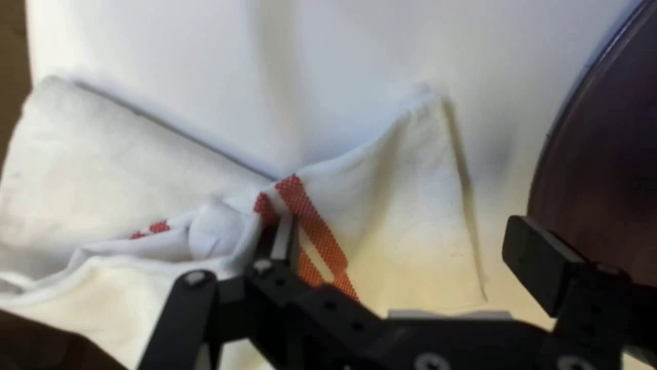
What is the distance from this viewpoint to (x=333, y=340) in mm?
82

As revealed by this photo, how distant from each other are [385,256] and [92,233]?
0.136 metres

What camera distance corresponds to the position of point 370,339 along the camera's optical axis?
0.079m

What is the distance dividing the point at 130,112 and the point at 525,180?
0.183 m

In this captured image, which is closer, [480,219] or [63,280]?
[63,280]

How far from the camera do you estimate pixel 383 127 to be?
16.7 centimetres

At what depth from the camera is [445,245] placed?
0.631 feet

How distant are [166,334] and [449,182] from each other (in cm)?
13.4

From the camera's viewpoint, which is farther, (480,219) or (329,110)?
(480,219)

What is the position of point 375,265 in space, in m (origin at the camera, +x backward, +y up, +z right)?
(-0.195, -0.041, 0.024)

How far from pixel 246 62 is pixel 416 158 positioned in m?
0.083

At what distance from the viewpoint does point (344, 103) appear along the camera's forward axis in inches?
6.28

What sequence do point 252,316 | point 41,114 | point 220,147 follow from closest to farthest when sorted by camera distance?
point 252,316, point 41,114, point 220,147

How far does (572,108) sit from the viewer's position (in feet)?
0.542

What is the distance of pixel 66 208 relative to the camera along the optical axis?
155 mm

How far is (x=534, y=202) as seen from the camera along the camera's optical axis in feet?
0.640

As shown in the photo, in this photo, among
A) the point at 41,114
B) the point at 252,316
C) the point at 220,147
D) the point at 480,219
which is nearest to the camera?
the point at 252,316

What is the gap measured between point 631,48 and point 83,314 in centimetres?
24.6

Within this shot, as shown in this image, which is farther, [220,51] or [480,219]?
[480,219]

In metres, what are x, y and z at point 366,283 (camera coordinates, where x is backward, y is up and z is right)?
(-0.199, -0.052, 0.019)

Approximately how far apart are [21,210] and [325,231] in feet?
0.405

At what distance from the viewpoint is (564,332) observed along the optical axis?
0.273 ft

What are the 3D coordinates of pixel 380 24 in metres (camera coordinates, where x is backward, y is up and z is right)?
(-0.144, 0.062, 0.019)
